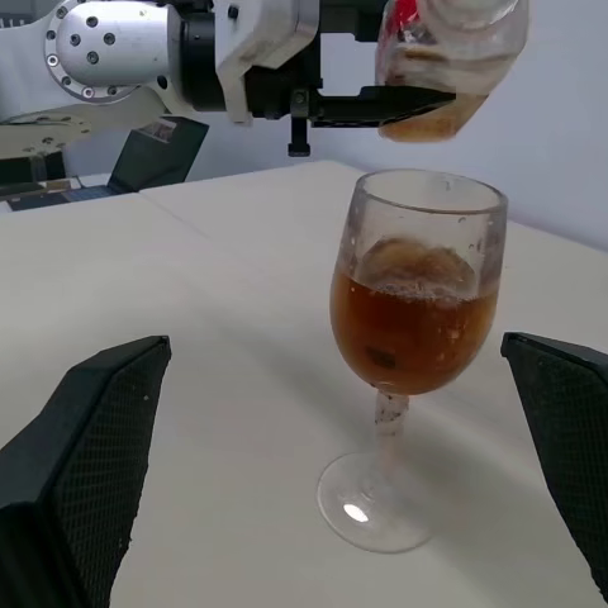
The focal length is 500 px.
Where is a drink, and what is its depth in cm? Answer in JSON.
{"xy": [413, 313], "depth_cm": 20.4}
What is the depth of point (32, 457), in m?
0.062
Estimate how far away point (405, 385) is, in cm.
22.7
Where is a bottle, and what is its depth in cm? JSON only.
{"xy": [459, 47], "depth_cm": 21.8}
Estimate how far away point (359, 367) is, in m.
0.233
